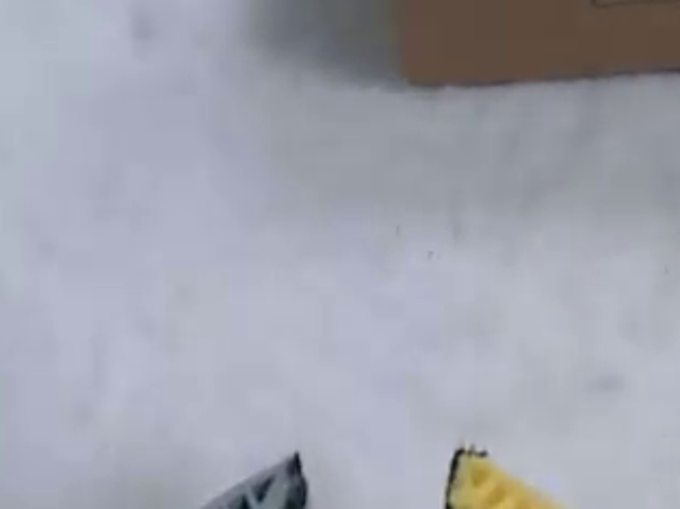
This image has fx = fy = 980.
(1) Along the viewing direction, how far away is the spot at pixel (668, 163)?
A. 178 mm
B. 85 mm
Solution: A
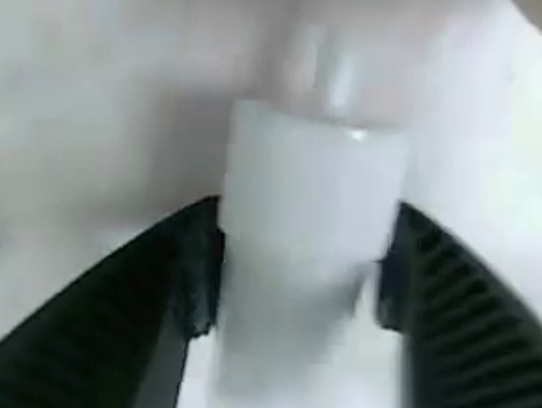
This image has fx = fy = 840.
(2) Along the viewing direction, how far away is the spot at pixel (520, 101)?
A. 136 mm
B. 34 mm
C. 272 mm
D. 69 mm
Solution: A
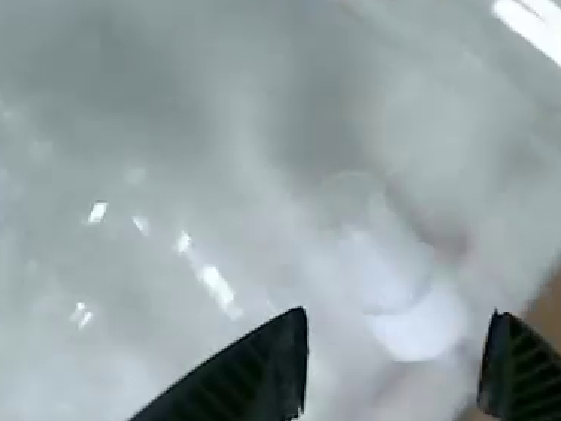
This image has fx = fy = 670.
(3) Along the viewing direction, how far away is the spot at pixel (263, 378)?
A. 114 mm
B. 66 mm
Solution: A
